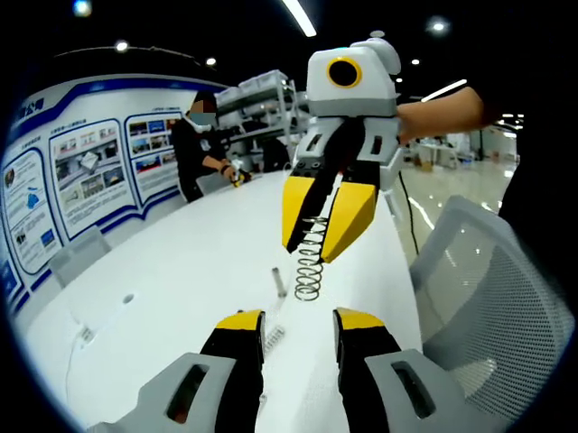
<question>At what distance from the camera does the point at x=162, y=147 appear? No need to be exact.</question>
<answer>The range from the camera to the point at x=162, y=147 is 187cm.</answer>
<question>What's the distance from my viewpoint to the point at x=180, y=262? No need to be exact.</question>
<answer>The distance between the lens and the point at x=180, y=262 is 47cm.</answer>
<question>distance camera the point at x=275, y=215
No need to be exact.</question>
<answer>The range from the camera to the point at x=275, y=215 is 69cm.</answer>
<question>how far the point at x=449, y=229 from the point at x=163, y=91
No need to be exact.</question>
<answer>Going straight from the point at x=449, y=229 to the point at x=163, y=91 covers 304cm.</answer>
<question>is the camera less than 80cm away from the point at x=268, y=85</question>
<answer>no</answer>
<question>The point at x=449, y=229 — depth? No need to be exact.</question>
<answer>Along the camera's viewing axis, the point at x=449, y=229 is 24cm out.</answer>
